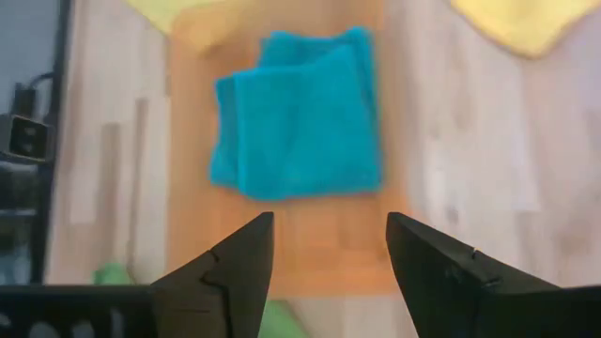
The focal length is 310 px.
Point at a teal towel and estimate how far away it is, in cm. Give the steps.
Pixel: (297, 149)
Edge pixels: (288, 34), (297, 196)
Size in the image = √((297 − 288)² + (196 − 34)²) = 162 px
Physical size ≈ 16.0 cm
Distance from the camera = focal length × physical size ÷ size in the image = 310 × 16.0 ÷ 162 = 30.6 cm
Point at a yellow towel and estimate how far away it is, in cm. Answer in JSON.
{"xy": [527, 23], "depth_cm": 27.8}
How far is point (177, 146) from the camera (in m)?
0.33
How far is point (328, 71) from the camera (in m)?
0.28
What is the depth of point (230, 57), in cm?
33.2
